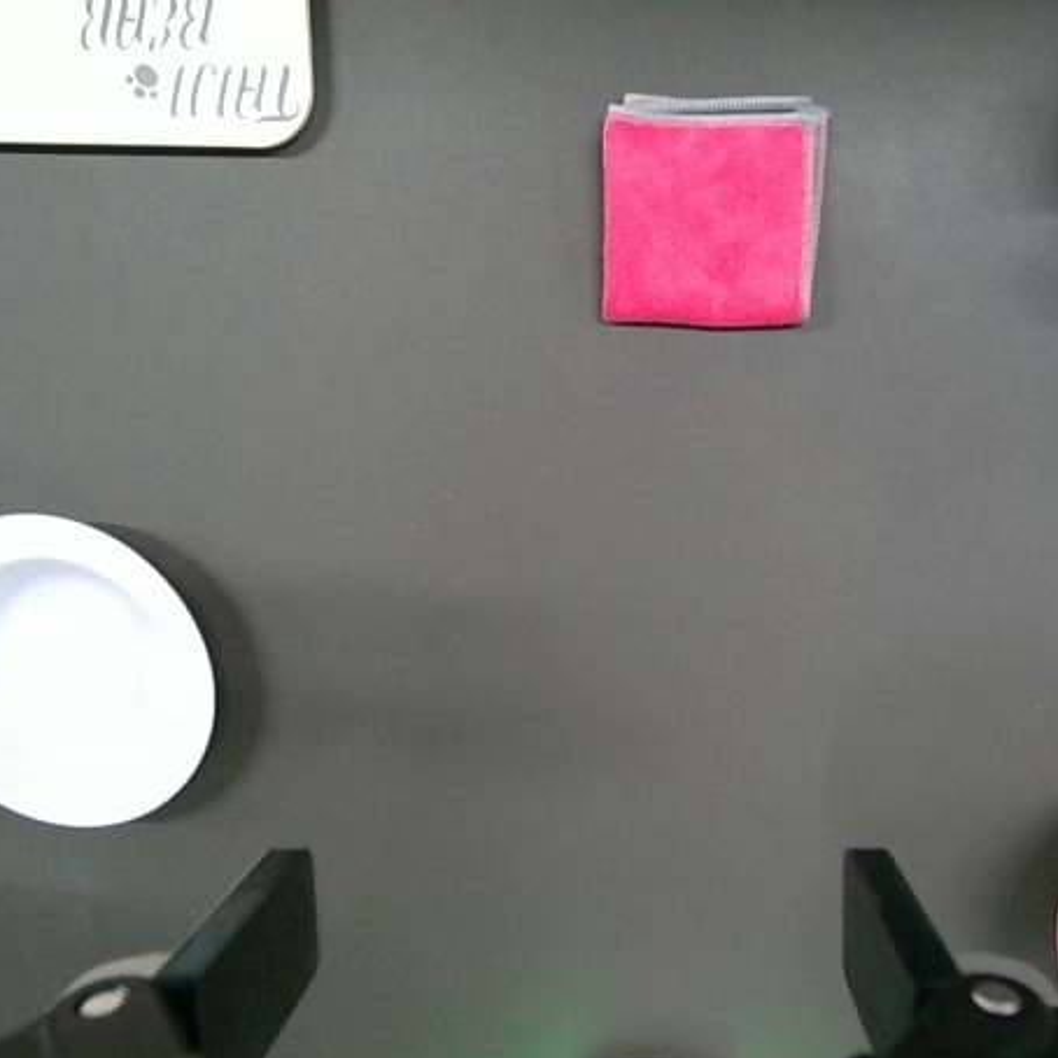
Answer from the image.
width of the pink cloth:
12.0 cm
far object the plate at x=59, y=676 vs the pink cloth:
the plate
